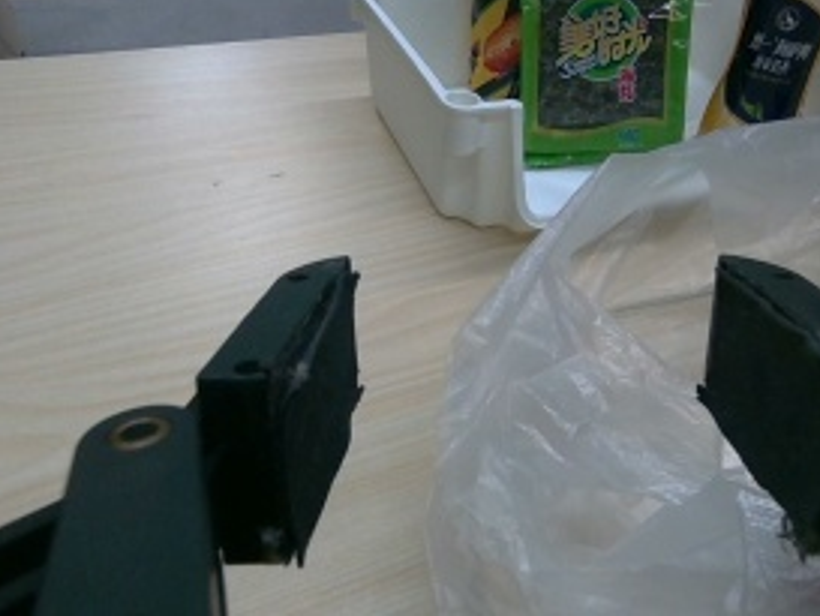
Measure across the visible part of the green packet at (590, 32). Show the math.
Actual size ~ 10.1 cm
Edge pixels: (523, 34), (688, 30)
Apparent size = sqrt((688 - 523)**2 + (34 - 30)**2) = 165 px
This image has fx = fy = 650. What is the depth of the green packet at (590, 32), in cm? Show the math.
Distance from the camera = focal length * actual size / apparent size = 650 * 10.1 / 165 = 39.8 cm
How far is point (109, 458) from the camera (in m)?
0.061
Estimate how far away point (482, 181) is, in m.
0.325
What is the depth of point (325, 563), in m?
0.208
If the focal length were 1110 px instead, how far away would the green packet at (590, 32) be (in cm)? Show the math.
Distance from the camera = focal length * actual size / apparent size = 1110 * 10.1 / 165 = 67.9 cm
